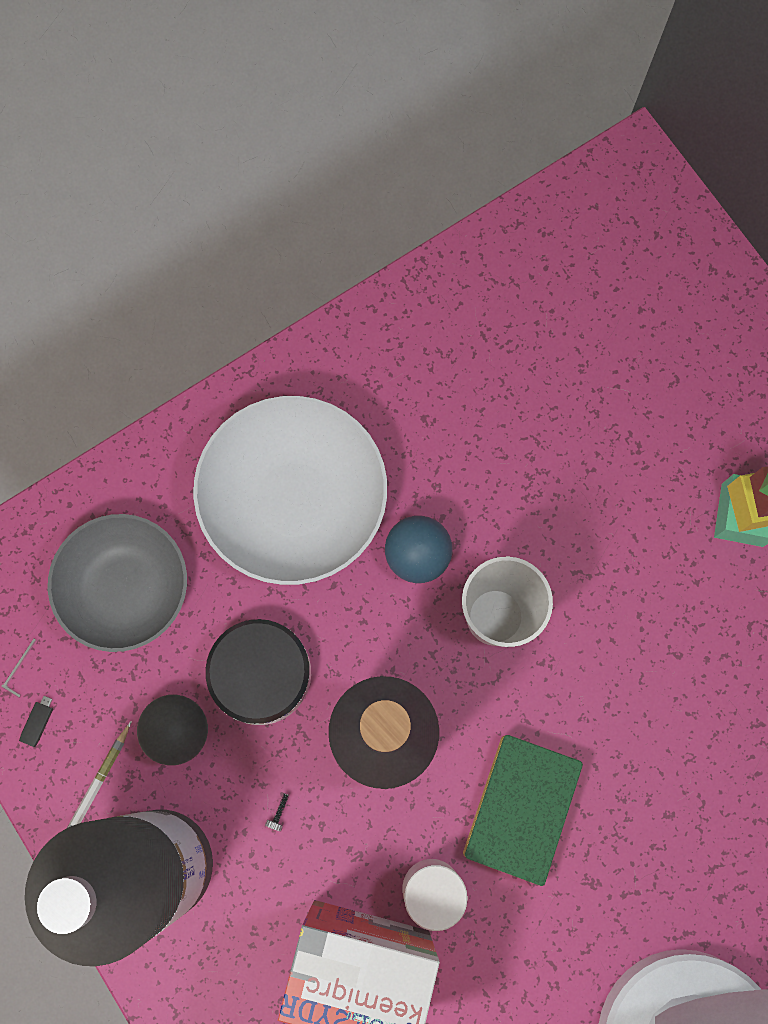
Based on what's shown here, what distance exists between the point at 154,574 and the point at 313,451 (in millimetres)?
172

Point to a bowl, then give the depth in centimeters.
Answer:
(290, 490), 105.8 centimeters

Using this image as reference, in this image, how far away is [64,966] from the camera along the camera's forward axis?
166.3 cm

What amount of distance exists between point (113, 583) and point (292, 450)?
0.624 ft

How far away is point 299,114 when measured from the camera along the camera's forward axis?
192.9 centimetres

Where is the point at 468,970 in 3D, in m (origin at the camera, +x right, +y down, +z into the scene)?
(0.068, 0.367, 0.981)

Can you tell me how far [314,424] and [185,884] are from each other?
396 mm

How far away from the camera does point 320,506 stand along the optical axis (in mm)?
1055

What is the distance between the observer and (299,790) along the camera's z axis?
3.312 ft

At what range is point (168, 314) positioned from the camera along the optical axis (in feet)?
6.097

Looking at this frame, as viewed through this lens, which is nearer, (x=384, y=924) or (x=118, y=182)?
(x=384, y=924)

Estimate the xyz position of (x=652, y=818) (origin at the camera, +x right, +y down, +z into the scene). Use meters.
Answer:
(0.221, 0.252, 1.007)

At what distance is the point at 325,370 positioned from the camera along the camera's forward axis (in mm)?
1085

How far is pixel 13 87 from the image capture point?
1.935m

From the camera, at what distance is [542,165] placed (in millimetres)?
1914

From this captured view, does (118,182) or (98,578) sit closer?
(98,578)

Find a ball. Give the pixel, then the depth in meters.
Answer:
(172, 730), 0.963 meters

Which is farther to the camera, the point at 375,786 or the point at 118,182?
the point at 118,182

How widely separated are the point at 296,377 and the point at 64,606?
0.281 metres
